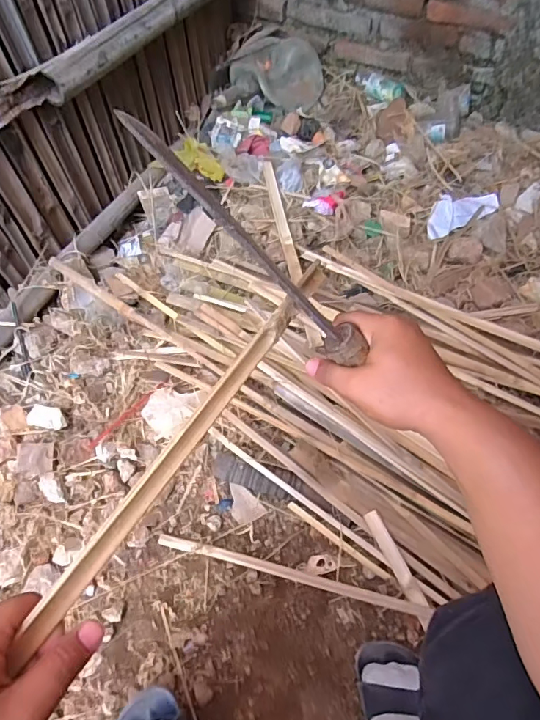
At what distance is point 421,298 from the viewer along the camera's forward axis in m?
0.90

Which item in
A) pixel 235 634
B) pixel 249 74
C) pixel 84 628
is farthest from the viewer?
pixel 249 74

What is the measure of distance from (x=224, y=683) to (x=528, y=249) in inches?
39.14

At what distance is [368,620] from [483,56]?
129.9cm

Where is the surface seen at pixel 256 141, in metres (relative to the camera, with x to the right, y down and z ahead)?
(-0.035, -0.561, 1.209)

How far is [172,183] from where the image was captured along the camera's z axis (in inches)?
45.50

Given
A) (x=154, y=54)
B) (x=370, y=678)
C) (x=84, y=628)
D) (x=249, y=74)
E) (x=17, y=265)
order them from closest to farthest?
(x=84, y=628) → (x=370, y=678) → (x=17, y=265) → (x=154, y=54) → (x=249, y=74)

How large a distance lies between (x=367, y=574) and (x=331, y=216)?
73.2 centimetres

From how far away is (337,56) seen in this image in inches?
52.36

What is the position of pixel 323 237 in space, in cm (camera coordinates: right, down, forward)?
(12.0, -27.1, 104.3)

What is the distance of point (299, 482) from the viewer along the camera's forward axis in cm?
76.2

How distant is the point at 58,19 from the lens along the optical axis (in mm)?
827

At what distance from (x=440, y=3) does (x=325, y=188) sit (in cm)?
54.7

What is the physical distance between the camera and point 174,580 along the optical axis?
0.72 m

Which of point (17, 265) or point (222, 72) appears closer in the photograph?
point (17, 265)

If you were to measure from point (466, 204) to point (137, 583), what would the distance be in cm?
103.1

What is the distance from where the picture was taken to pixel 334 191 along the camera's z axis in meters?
1.04

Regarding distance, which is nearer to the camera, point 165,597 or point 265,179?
point 165,597

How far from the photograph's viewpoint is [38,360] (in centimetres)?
86.3

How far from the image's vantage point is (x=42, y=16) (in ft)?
2.63

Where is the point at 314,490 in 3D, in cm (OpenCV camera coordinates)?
(7.1, 20.8, 75.0)

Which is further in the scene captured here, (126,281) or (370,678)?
(126,281)

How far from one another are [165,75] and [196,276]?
0.55 metres
